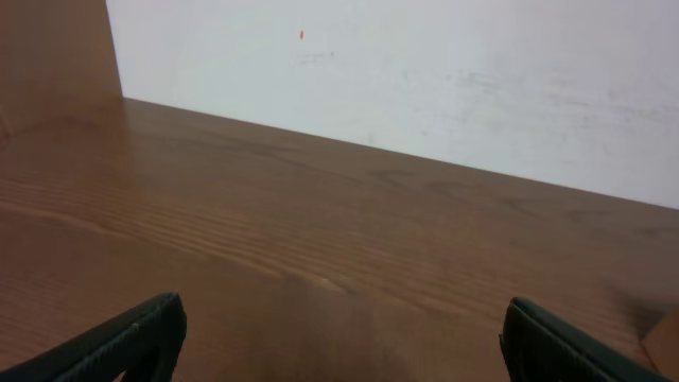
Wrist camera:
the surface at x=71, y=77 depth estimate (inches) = 22.6
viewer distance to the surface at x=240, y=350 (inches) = 10.1
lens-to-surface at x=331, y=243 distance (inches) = 14.8
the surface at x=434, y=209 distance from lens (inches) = 18.3
